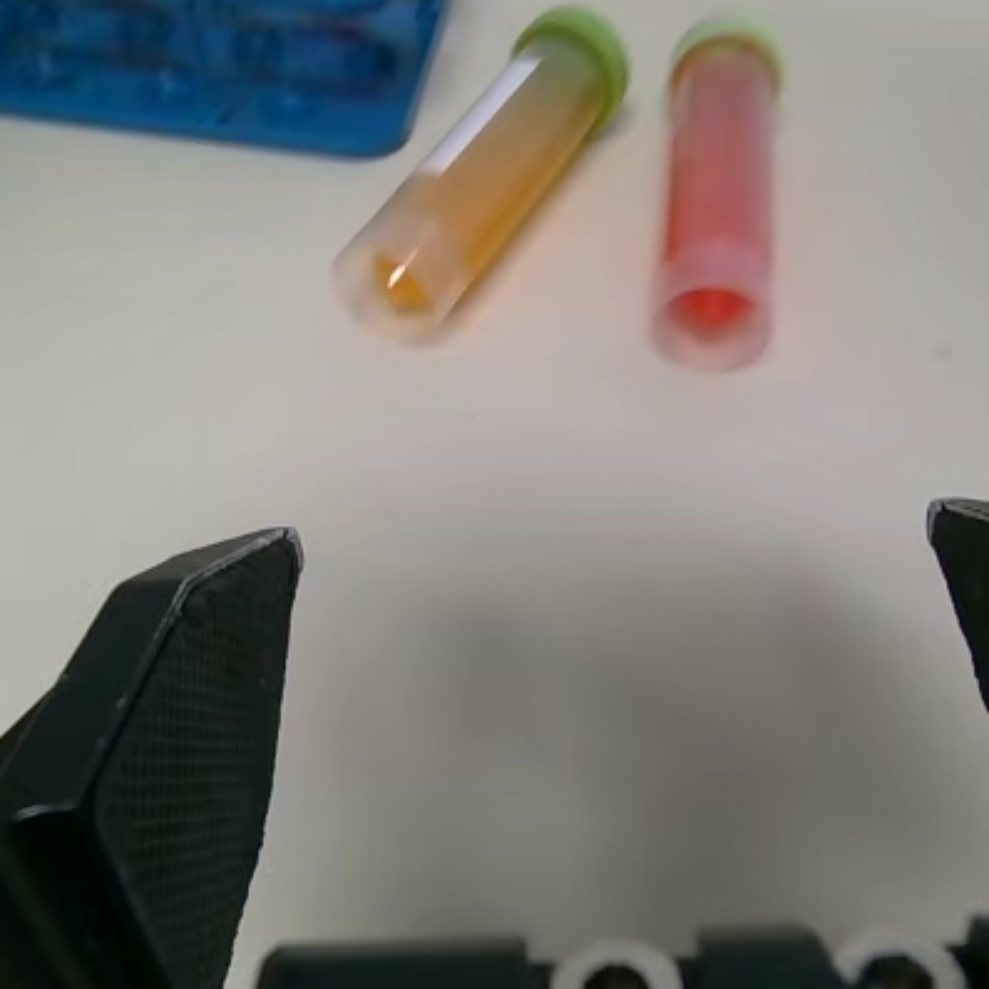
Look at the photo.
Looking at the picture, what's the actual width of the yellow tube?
2.8 cm
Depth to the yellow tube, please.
23.3 cm
